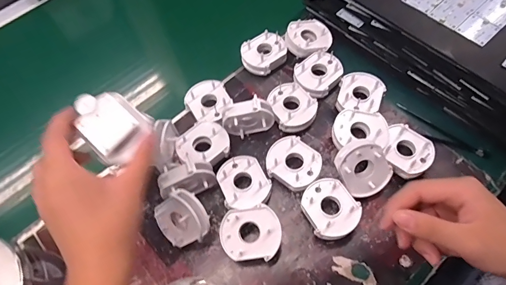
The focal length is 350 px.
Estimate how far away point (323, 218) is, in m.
0.414
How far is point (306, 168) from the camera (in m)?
0.444
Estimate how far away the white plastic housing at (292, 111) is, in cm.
50.1
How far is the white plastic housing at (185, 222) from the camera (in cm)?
42.2
